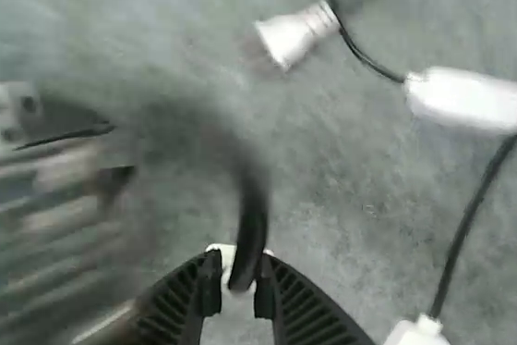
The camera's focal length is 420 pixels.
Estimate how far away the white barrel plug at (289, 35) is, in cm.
22.6
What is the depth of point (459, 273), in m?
0.237
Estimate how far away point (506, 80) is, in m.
0.231
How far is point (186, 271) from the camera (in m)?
0.120
